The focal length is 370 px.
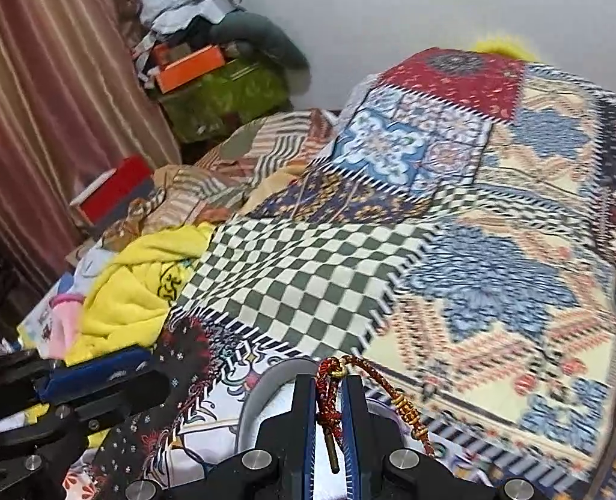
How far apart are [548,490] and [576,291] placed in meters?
0.15

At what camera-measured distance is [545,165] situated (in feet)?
1.40

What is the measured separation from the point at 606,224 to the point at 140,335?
61.0 centimetres

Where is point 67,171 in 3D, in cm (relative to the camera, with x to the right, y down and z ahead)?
(-113.1, -40.6, 146.7)

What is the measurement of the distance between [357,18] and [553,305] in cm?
142.8

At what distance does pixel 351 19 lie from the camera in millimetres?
1279

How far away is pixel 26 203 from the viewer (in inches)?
51.62

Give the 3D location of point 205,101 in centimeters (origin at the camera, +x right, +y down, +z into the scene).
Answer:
(-42.1, -62.5, 141.5)

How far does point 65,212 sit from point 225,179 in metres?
1.04

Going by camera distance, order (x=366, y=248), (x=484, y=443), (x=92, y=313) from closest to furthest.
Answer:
(x=484, y=443) < (x=366, y=248) < (x=92, y=313)

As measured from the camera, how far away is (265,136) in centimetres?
105.2

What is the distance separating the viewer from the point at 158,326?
17.68 inches

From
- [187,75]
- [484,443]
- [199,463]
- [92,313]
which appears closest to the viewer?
[484,443]

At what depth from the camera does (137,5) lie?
1.57 meters

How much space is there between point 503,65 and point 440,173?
0.29 meters

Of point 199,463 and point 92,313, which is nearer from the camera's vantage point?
point 199,463

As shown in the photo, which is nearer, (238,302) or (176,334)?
(238,302)

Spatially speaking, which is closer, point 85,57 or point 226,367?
point 226,367

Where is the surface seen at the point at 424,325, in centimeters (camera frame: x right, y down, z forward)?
(7.7, 4.9, 23.3)

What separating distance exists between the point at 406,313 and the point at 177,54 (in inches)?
59.38

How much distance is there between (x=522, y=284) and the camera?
0.745 ft

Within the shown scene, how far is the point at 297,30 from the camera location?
144.7cm

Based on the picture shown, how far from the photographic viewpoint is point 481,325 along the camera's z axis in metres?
0.21
